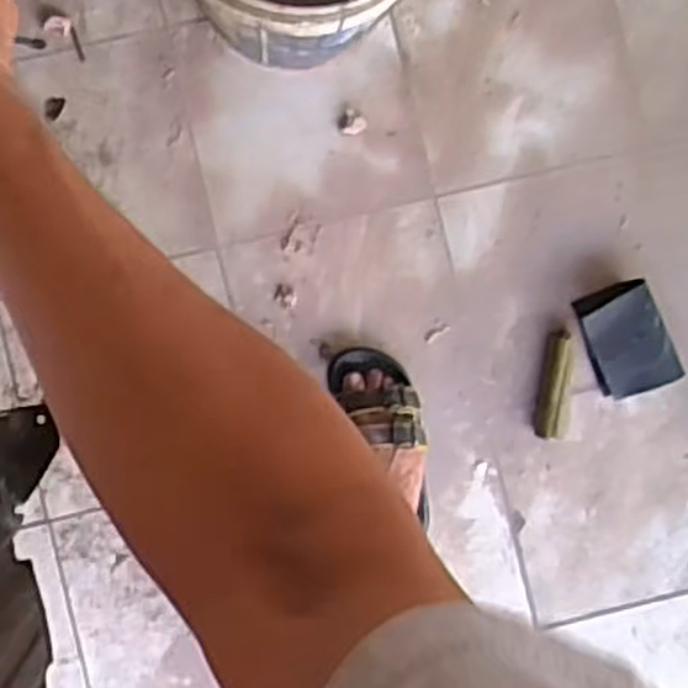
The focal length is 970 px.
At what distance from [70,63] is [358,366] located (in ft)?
1.772

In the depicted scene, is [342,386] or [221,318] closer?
[221,318]

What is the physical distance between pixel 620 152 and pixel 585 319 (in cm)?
22.8

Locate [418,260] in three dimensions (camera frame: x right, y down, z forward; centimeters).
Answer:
(9.7, -11.0, 127.0)

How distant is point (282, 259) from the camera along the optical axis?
1258mm

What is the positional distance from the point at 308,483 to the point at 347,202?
3.224 feet

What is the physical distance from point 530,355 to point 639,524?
0.863ft

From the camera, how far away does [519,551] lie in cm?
129.4

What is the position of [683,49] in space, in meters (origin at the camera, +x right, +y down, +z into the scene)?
(0.459, -0.398, 1.311)

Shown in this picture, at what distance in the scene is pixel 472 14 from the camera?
1.273 meters

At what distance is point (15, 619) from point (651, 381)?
827 mm

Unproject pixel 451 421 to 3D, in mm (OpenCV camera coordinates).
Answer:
(141, 100, 1281)

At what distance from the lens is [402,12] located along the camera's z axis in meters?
1.264

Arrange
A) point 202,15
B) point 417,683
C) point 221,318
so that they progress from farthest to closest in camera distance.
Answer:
point 202,15
point 221,318
point 417,683

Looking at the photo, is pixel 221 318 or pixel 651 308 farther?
pixel 651 308

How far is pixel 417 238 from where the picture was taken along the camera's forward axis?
1271mm

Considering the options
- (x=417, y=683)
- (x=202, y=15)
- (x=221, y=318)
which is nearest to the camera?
(x=417, y=683)

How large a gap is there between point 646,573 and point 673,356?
0.286 meters

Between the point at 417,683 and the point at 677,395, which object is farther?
the point at 677,395

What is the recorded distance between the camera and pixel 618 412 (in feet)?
4.204

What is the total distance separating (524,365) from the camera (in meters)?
1.273

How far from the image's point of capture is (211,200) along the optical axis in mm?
1237

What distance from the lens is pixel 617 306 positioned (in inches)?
49.55
